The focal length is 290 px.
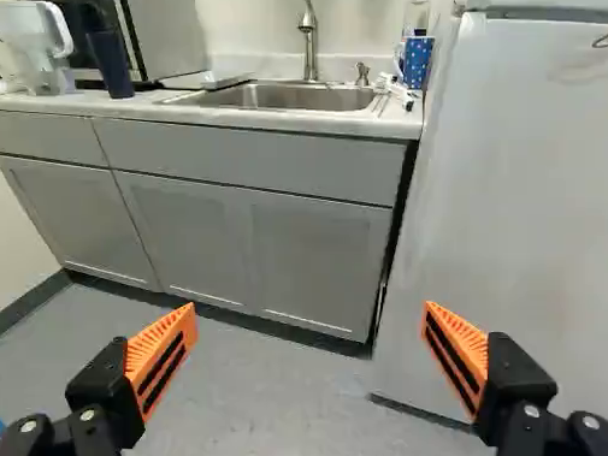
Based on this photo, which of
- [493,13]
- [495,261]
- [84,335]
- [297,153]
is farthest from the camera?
[84,335]

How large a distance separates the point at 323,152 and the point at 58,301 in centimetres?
130.5

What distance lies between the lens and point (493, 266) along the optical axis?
0.527 m

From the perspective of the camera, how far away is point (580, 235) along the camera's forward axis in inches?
17.88

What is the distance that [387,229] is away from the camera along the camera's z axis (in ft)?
2.336

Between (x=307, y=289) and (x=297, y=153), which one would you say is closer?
(x=297, y=153)

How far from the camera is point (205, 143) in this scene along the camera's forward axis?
751mm

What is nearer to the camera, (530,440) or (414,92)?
(530,440)

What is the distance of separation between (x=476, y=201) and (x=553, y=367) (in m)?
0.432

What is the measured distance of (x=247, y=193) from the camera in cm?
78.6

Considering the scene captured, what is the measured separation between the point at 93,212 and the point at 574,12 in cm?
128.8

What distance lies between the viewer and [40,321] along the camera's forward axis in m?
1.103

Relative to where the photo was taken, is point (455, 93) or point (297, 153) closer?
point (455, 93)

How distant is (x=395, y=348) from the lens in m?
0.726

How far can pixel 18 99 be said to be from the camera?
0.895 m

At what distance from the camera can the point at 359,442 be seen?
0.749 m

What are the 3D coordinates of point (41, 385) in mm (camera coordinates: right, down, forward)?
(-850, 510, 884)

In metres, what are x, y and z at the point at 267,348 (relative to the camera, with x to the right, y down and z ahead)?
(-0.129, 0.432, 0.999)

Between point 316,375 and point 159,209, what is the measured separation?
0.739 metres

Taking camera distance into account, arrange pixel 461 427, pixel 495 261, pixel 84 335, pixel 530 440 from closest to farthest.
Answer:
pixel 530 440 → pixel 495 261 → pixel 461 427 → pixel 84 335

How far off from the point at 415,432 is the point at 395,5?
4.340 ft

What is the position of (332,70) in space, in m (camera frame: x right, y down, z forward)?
(0.106, -0.576, 1.081)

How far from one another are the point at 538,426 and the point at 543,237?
50.4cm
